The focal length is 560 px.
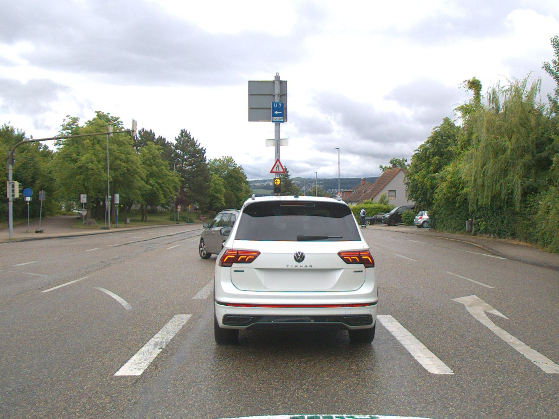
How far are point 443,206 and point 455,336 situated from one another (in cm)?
3222

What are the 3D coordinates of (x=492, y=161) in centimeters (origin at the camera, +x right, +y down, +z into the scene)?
(982, -212, 2559)

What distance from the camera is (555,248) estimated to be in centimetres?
1989

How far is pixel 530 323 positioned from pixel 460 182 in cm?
2700

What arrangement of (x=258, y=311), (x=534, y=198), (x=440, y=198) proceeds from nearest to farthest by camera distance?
1. (x=258, y=311)
2. (x=534, y=198)
3. (x=440, y=198)

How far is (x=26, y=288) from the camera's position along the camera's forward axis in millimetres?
11895

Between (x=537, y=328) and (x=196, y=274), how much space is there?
8312mm

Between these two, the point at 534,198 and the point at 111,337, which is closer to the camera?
the point at 111,337

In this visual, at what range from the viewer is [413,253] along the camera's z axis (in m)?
20.3

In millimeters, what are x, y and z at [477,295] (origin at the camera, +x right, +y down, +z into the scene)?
(3564, 1476, 10032)

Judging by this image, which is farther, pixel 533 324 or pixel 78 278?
pixel 78 278

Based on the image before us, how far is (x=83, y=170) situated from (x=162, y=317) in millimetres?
45953

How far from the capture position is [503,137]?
2670cm

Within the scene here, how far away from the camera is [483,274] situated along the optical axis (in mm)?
13736

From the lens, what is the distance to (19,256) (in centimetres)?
2099

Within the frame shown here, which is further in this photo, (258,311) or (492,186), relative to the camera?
(492,186)

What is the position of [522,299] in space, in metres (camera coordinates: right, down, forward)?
(4.27, 1.51, 9.75)

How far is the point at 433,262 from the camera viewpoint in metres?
16.6

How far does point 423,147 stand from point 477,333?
35407 mm

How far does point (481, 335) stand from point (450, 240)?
24704mm

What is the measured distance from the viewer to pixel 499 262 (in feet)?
55.8

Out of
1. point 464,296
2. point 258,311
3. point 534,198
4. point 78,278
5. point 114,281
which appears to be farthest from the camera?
point 534,198

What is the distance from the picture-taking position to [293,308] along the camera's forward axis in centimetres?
529
